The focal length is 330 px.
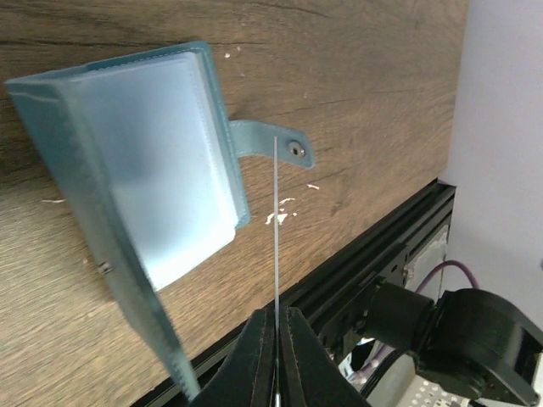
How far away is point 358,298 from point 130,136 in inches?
11.05

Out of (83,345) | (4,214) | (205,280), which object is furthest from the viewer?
(205,280)

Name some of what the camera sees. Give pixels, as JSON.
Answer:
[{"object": "clear pocket", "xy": [153, 162]}]

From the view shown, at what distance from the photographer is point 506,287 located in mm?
571

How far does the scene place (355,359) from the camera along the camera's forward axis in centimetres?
39.5

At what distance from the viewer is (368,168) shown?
0.323 m

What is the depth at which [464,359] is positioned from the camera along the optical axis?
26.4 cm

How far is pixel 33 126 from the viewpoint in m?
0.116

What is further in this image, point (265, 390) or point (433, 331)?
point (433, 331)

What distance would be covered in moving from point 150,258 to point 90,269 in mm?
26

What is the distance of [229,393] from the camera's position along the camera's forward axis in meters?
0.053

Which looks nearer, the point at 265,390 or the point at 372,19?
the point at 265,390

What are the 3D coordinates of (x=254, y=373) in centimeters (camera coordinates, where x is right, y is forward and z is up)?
(-0.4, 5.9, -3.0)

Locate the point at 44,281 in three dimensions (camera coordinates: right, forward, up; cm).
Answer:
(-9.4, 13.4, -3.0)

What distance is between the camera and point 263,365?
2.54 inches

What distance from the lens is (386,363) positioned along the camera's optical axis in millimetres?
259

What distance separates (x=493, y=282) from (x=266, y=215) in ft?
1.788

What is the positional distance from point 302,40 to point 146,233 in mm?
157
